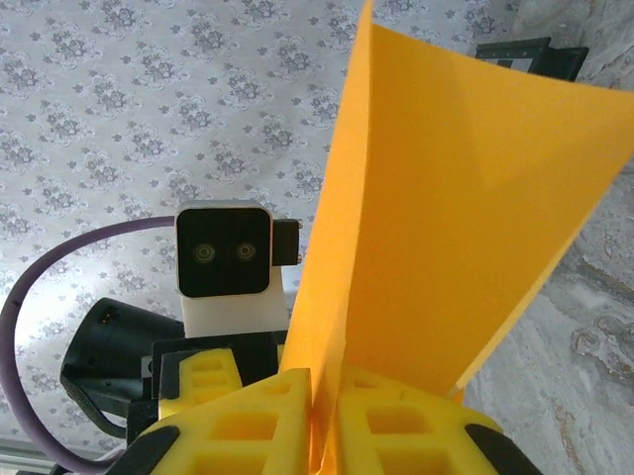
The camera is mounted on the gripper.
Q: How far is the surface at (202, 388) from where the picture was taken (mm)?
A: 125 mm
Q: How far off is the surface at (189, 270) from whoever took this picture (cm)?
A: 17.1 cm
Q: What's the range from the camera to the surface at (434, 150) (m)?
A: 0.109 m
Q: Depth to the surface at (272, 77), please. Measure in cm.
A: 57.3 cm
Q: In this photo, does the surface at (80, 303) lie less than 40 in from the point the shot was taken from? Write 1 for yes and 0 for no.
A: 1
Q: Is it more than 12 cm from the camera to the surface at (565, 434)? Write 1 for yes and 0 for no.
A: 1
